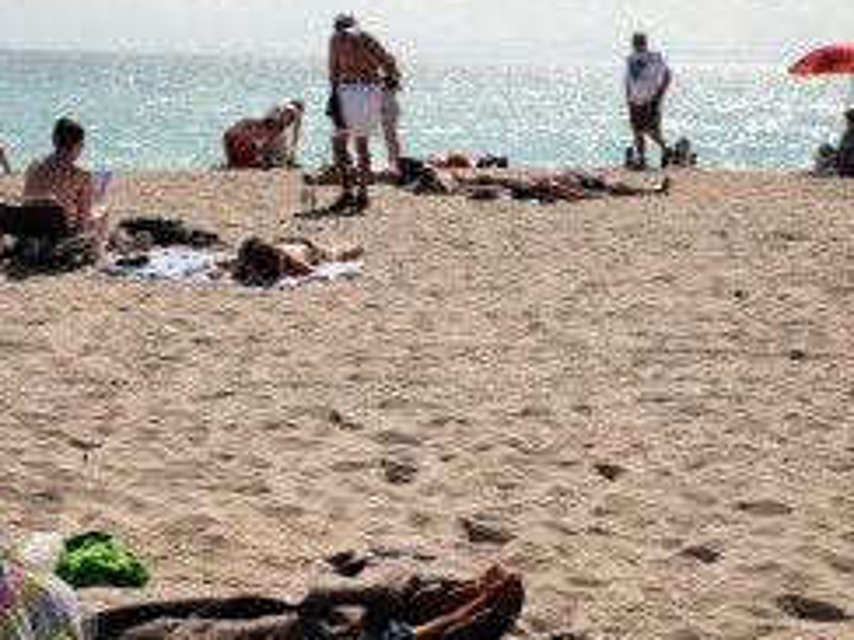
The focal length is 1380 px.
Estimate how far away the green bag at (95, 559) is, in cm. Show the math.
Opposite edges: (54, 569), (146, 567)
True span ≈ 29.3 cm
Span in the image = √((146 − 54)² + (569 − 567)²) = 92 px
Depth = focal length × true span / span in the image = 1380 × 29.3 / 92 = 439.5 cm
